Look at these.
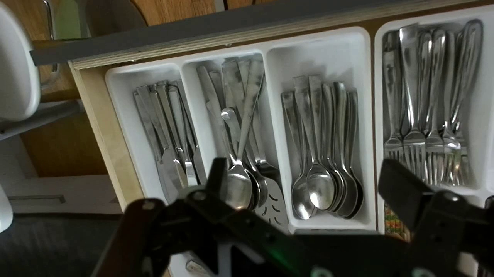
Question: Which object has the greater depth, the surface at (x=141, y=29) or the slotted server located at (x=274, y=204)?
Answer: the slotted server located at (x=274, y=204)

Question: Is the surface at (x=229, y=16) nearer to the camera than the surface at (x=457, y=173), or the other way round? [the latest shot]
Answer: the surface at (x=229, y=16)

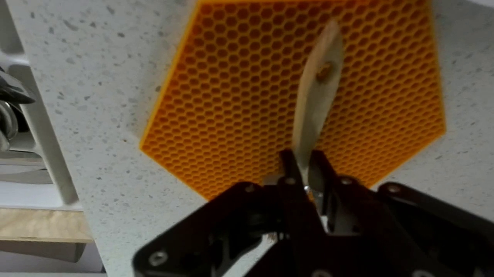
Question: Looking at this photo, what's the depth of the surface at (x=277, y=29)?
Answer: 0.126 meters

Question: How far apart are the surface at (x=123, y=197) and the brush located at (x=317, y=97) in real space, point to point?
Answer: 0.163 meters

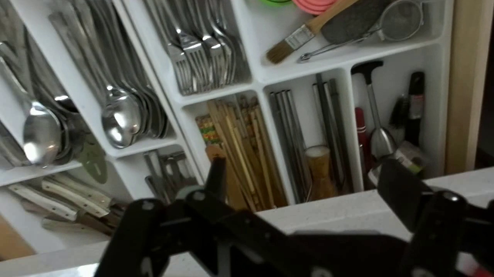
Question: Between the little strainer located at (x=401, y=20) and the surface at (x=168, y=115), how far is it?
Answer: 0.328 meters

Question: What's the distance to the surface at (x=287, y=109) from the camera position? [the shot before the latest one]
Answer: 0.158 meters

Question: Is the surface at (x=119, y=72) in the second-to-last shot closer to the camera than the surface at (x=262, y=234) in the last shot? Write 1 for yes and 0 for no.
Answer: 0

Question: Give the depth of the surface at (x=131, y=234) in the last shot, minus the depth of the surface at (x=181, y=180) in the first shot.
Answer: -0.398 meters

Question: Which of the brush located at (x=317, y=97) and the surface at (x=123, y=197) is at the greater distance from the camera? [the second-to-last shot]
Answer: the surface at (x=123, y=197)

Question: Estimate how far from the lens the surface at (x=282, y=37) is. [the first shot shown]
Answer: 0.362 meters

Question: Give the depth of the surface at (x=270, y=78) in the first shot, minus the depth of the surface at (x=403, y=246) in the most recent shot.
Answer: 0.287 meters

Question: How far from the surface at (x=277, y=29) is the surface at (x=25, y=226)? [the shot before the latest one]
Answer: 0.448 meters

